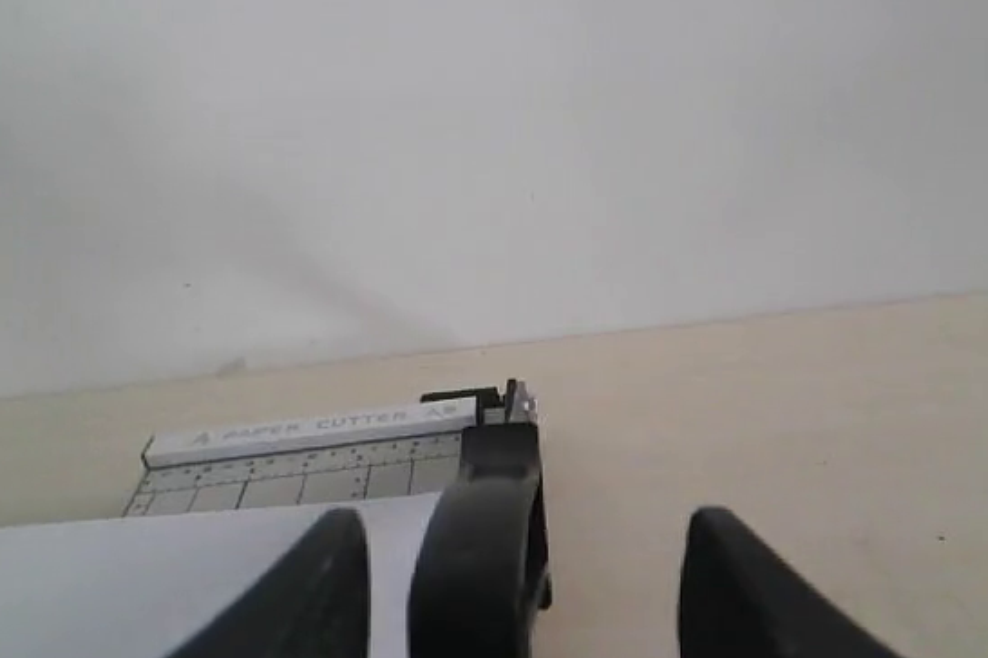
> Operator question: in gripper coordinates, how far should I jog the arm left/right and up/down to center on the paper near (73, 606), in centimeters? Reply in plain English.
It's 17.6 centimetres to the left and 15.1 centimetres down in the gripper's frame.
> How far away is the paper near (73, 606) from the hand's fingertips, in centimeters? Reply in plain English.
30.2 centimetres away.
